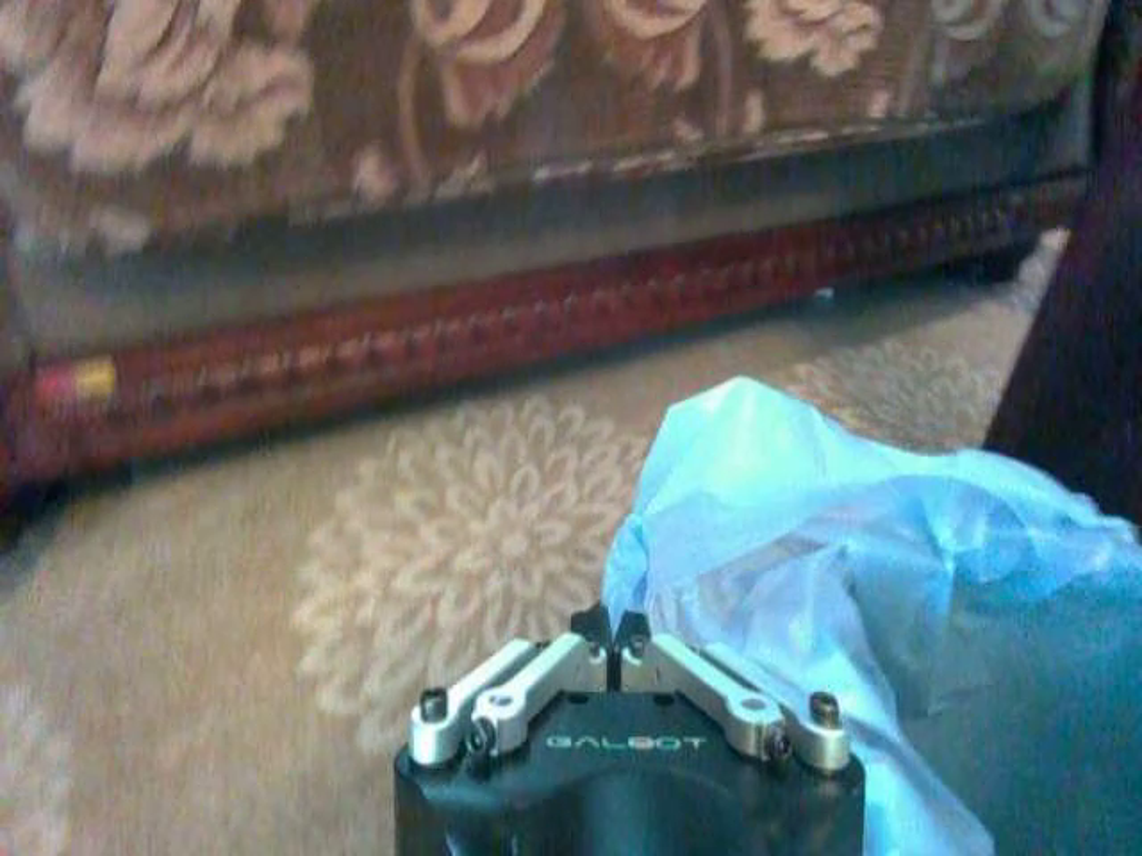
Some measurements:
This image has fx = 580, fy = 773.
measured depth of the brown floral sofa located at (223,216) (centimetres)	47.0
